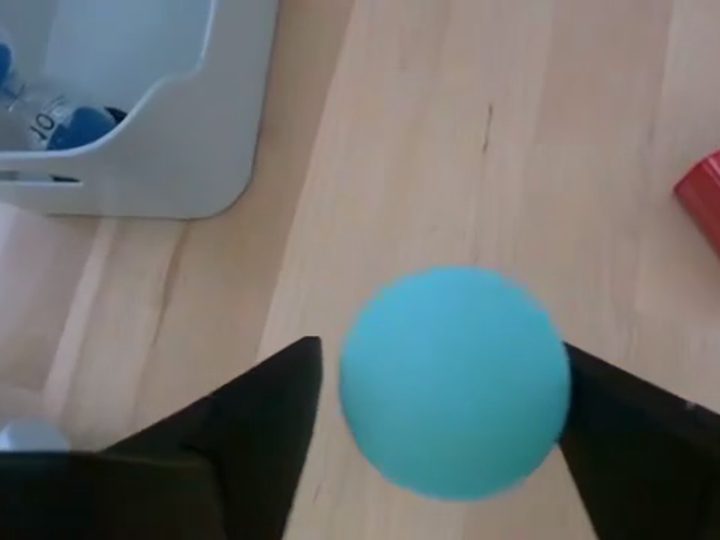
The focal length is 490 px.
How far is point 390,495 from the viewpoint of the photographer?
17.9 centimetres

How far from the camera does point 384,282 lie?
0.199m

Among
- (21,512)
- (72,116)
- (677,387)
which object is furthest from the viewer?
(72,116)

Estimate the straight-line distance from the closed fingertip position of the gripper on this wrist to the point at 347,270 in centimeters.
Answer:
9.9

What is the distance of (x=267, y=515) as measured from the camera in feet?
0.247

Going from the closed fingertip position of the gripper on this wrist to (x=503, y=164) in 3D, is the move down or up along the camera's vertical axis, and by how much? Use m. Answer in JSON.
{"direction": "up", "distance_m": 0.064}

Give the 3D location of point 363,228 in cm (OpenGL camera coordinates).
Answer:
(0.2, 1.7, -20.6)

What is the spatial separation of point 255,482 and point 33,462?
3.9cm

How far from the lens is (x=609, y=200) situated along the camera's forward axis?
0.615ft

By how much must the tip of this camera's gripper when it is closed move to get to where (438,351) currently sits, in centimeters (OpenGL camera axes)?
(-0.1, 0.5, 1.9)

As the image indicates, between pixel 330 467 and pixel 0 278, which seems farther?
pixel 0 278

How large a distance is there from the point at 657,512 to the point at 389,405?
45mm

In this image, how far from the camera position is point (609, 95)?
0.197 metres

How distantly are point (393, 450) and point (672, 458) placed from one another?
0.045m

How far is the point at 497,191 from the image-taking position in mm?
198

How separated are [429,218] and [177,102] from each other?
102 mm

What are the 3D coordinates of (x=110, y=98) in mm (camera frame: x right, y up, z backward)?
(-125, 86, -250)

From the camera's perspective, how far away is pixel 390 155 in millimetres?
211

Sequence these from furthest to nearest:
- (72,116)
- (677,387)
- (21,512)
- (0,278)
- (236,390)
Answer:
(0,278)
(72,116)
(677,387)
(236,390)
(21,512)

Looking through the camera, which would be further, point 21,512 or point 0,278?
point 0,278

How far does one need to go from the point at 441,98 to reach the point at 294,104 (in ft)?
0.222

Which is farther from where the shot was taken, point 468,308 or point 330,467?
point 330,467

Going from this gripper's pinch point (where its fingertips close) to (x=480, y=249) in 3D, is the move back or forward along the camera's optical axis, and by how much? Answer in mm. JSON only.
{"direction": "forward", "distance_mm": 85}

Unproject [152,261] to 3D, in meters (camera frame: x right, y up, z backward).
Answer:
(-0.093, 0.004, -0.224)

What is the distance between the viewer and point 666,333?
0.172 m

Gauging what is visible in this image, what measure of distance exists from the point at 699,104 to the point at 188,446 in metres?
0.222

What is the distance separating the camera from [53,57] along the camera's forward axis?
0.264 m
